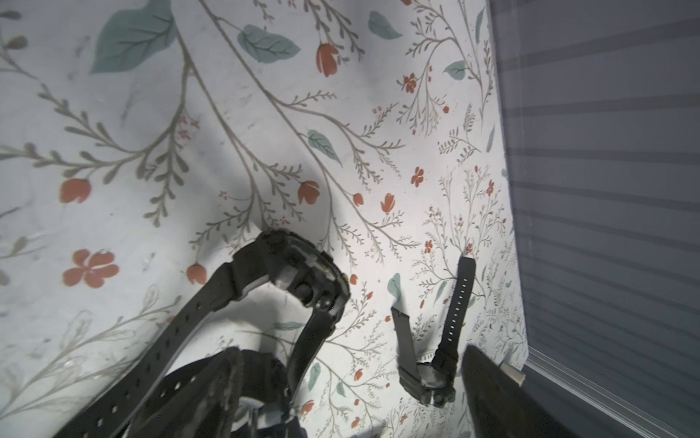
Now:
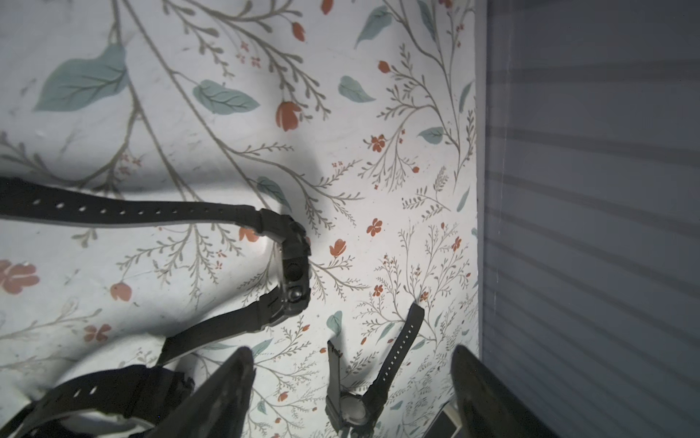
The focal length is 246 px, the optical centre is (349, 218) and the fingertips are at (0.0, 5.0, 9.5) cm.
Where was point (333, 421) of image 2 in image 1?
[412, 389]
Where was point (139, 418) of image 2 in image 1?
[251, 398]
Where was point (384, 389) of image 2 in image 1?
[453, 350]
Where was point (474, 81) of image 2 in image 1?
[485, 9]
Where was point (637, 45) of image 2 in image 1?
out of view
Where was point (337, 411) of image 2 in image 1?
[415, 377]
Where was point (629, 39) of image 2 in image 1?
out of view
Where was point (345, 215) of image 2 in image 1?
[390, 166]
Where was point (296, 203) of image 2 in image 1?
[345, 157]
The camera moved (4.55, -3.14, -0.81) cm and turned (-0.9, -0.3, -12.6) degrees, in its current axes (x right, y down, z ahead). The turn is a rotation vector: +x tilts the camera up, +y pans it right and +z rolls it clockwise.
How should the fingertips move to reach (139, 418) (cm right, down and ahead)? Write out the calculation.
In image 1: (251, 398)
Lens distortion: small
Corrected for the turn = (251, 398) rotated by (0.9, 0.3, 12.6) degrees = (218, 367)
Parallax in x = 218 - 139 = 79 px
Pixels from centre = 218 - 349 = -131 px
Depth = (focal length * move right - pixels from centre * move ahead) / parallax = (246 * 4.55 - (-131) * (-0.81)) / 79 = (1119.3 - 106.11) / 79 = 1013.19 / 79 = 12.8 cm
Right of the camera ≈ -11.0 cm
Down from the camera ≈ 9.8 cm
Offset = (right, down, depth) - fingertips = (-11.0, 9.8, 12.8) - (0.0, 5.0, 9.5) = (-11.0, 4.8, 3.3) cm
Would the fingertips close on that exact spot? no
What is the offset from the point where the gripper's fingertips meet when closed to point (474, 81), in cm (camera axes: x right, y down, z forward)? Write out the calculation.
In image 1: (485, 9)
Lens distortion: small
Corrected for the turn = (485, 9) rotated by (0.9, 0.3, 12.6) degrees = (532, 37)
Parallax in x = 532 - 474 = 58 px
Pixels from centre = 532 - 349 = 183 px
Depth = (focal length * move right - pixels from centre * move ahead) / parallax = (246 * 4.55 - 183 * (-0.81)) / 58 = (1119.3 - (-148.23)) / 58 = 1267.53 / 58 = 21.9 cm
Right of the camera ≈ 11.1 cm
Down from the camera ≈ -11.4 cm
Offset = (right, down, depth) - fingertips = (11.1, -11.4, 21.9) - (0.0, 5.0, 9.5) = (11.1, -16.4, 12.4) cm
Would the fingertips close on that exact spot? no
